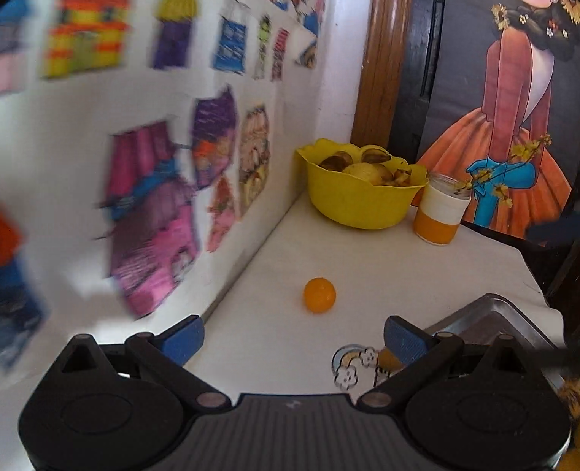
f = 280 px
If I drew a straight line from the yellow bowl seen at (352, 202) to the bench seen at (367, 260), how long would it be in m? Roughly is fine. 0.08 meters.
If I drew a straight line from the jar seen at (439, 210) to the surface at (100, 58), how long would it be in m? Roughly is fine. 0.45 meters.
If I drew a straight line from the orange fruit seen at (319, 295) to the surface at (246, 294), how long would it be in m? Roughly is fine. 0.08 meters.
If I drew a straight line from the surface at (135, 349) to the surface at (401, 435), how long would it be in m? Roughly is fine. 0.08 meters.
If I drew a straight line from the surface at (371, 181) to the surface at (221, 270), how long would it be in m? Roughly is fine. 0.23 meters.
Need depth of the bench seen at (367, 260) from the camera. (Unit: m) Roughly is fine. 0.37 meters.
